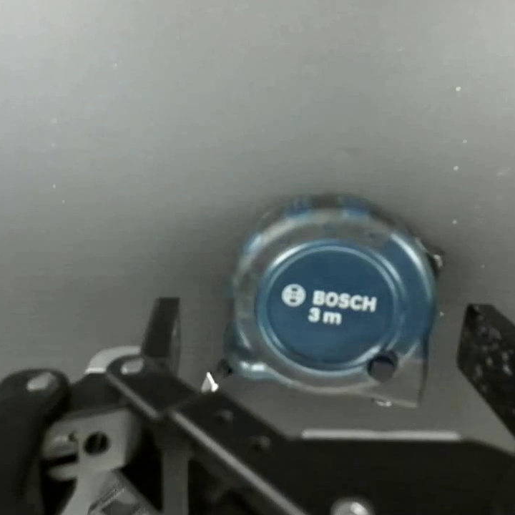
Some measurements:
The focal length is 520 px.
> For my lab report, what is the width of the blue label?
roughly 3.9 cm
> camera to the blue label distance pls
roughly 15.4 cm
